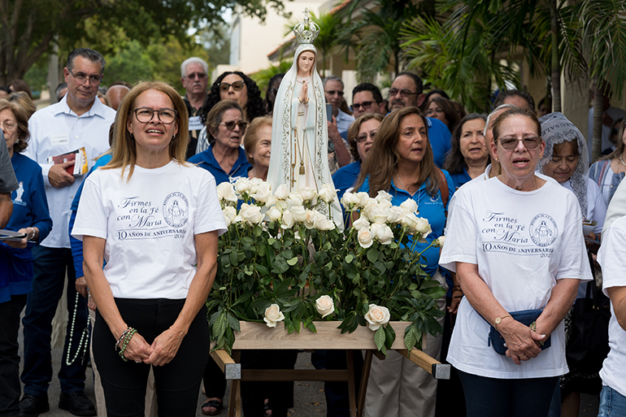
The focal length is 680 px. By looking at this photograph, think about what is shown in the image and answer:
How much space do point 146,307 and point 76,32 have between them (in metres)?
17.4

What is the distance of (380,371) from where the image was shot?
4.31m

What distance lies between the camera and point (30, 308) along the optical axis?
5.00 m

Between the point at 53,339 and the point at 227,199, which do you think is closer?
the point at 227,199

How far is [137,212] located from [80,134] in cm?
268

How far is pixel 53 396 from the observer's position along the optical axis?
536 cm

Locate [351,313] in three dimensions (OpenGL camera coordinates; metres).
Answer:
(0.20, -0.54, -3.47)

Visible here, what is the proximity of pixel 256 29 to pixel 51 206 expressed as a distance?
46.6m

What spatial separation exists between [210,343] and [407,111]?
2029 mm

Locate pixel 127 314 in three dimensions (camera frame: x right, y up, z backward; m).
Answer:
(-0.80, -0.45, -2.92)

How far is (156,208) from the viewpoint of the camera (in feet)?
9.78

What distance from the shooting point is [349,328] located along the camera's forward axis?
3.44m

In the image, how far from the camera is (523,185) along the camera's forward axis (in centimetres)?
321

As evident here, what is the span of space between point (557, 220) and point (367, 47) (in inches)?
375

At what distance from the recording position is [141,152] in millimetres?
3090

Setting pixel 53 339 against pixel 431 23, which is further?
pixel 431 23

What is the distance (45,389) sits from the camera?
5004mm

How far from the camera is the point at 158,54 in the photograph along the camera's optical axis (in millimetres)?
36781

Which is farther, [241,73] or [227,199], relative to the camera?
[241,73]

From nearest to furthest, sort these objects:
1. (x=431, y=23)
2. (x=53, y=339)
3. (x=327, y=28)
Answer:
(x=53, y=339), (x=431, y=23), (x=327, y=28)

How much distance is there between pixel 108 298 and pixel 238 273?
76 cm

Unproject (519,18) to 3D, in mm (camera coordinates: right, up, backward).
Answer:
(2046, 1881, -6730)

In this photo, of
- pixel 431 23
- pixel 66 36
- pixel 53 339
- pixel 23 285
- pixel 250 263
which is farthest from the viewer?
pixel 66 36
